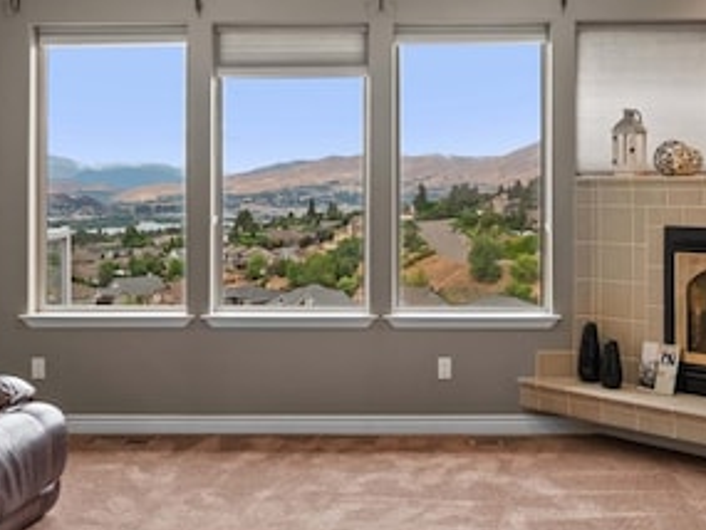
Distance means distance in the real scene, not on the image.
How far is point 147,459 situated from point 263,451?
576mm

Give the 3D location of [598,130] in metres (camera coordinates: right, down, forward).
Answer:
(1.38, -0.76, 4.57)

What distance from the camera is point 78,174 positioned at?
192 inches

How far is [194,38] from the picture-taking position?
15.2 feet

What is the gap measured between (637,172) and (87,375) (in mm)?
3241

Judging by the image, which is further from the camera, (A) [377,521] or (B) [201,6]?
(B) [201,6]

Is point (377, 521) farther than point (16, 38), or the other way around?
point (16, 38)

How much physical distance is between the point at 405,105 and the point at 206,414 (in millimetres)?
2051

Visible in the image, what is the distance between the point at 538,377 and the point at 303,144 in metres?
1.85

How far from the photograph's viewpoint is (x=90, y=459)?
14.4 feet

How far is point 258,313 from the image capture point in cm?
479

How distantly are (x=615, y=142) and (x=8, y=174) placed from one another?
338cm

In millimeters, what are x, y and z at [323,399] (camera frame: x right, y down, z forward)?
(-157, 734, 4762)

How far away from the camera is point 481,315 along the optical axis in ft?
15.3

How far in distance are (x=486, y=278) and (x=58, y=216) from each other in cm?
249

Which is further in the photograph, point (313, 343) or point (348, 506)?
point (313, 343)

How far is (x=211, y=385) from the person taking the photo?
15.7 ft

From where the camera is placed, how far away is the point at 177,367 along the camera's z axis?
4.80 metres

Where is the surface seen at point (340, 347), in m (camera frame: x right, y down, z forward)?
(-0.06, 0.45, 4.74)

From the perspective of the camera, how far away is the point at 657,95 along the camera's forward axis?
4515 mm

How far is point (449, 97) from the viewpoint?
15.2 feet
